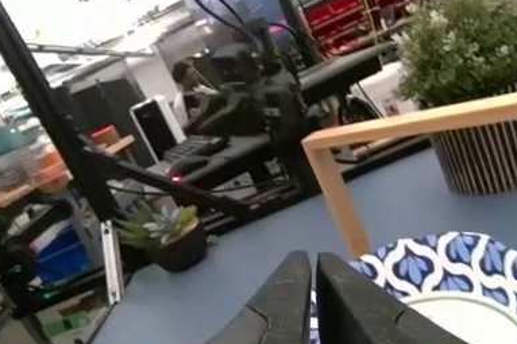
[request] Please state the horizontal and vertical adjustment that aligns the gripper's axis with the patterned bowls seen at x=470, y=286.
(A) left: 11.5cm, then up: 9.3cm (B) right: 11.5cm, then down: 9.3cm (C) right: 11.5cm, then up: 9.3cm (D) left: 11.5cm, then down: 9.3cm
[reply] B
[request] Along the viewing direction, how far away is the patterned bowls seen at x=470, y=286?
(A) 56.4cm (B) 27.1cm (C) 13.0cm (D) 6.2cm
[reply] B
